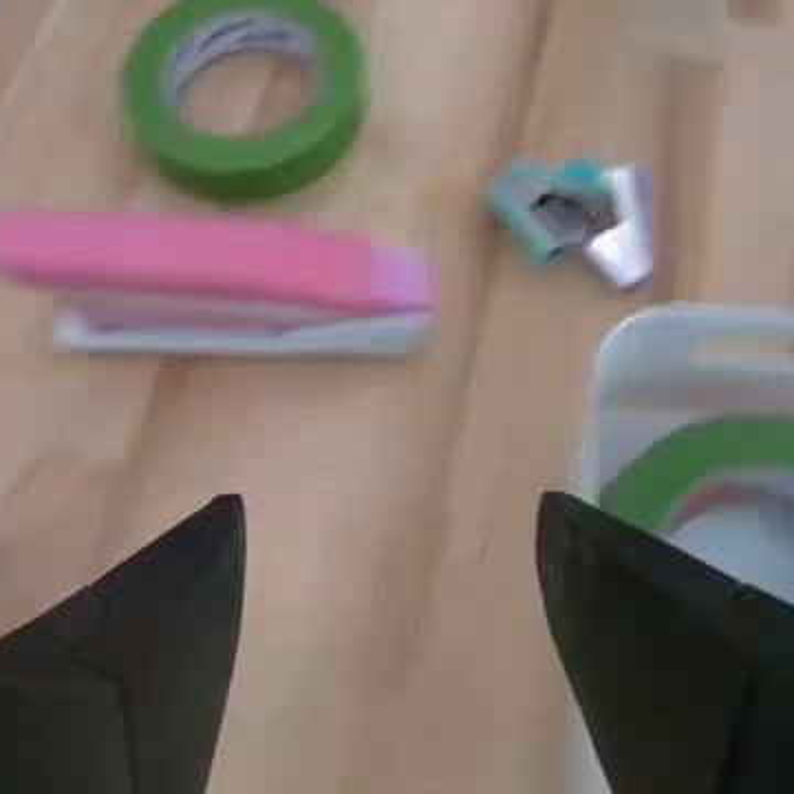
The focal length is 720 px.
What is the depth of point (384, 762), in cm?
26.7
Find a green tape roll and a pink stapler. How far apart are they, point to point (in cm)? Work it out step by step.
Green tape roll: pixel (715, 448), depth: about 24.6 cm
Pink stapler: pixel (219, 285), depth: about 26.9 cm
Gap across the image: about 18.4 cm
Depth gap = 26.9 - 24.6 = 2.3 cm
Straight-line distance = sqrt(gap across the image^2 + depth gap^2) = sqrt(18.4^2 + 2.3^2) = 18.5 cm
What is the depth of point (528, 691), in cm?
27.2
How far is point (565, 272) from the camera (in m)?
0.33
